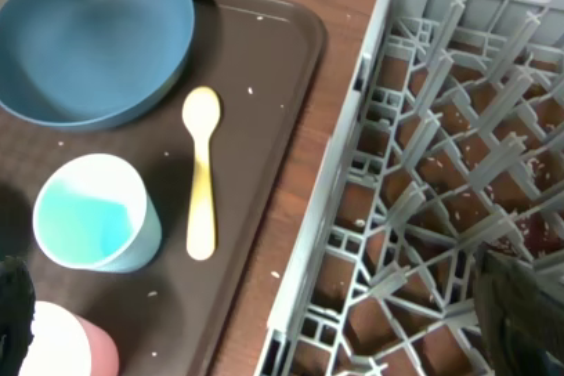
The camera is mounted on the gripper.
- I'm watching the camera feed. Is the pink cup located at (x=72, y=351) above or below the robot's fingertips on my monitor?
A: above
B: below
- B
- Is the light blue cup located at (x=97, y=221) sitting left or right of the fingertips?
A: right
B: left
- B
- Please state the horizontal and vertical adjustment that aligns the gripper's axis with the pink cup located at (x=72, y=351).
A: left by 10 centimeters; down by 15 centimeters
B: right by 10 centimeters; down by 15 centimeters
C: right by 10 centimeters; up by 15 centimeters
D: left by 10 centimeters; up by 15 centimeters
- A
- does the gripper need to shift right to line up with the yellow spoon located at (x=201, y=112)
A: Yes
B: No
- B
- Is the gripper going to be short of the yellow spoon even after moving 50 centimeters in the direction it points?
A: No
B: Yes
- A
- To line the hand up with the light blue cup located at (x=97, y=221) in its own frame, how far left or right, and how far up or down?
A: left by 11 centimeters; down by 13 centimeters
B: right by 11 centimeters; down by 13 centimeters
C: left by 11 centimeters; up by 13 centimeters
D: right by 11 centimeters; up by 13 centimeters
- A
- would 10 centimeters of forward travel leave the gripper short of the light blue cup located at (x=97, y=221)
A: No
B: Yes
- B
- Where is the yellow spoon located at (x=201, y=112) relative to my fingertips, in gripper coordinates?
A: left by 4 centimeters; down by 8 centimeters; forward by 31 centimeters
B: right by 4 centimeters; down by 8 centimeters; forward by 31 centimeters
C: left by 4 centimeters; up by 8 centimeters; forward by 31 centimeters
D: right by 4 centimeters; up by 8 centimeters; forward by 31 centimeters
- A
